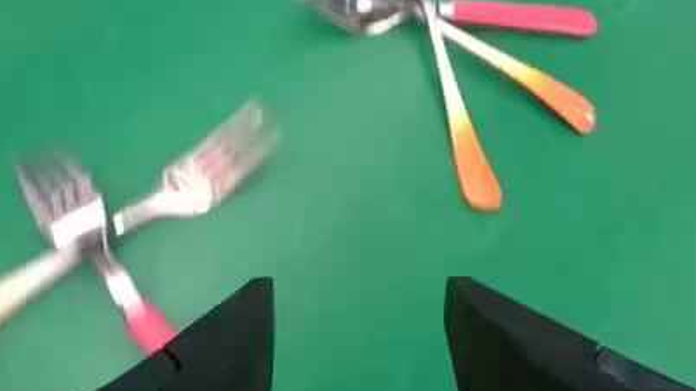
Prompt: How far back from the lens is the red handle at (538, 18), in metres? A rough figure will do.
Response: Around 0.35 m.

Prompt: the move, not forward, that aims the claw at the red handle at (538, 18), in metres? A rough figure will do.
Response: Right: 0.13 m, up: 0.05 m.

